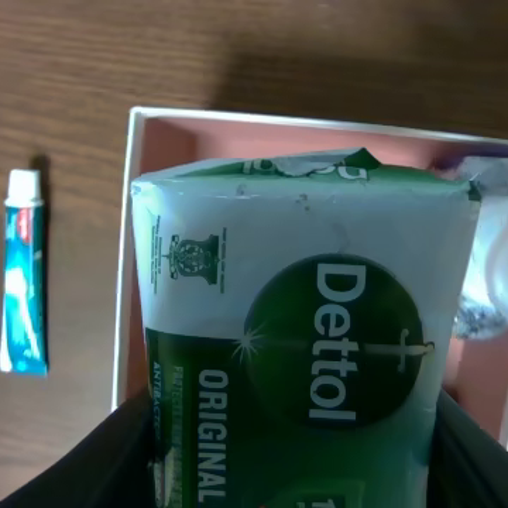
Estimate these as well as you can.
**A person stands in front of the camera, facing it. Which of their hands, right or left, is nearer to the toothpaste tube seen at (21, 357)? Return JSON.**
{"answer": "right"}

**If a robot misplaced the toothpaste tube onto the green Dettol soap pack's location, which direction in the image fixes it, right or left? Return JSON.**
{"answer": "left"}

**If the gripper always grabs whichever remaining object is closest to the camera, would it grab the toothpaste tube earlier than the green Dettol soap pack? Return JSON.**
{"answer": "no"}

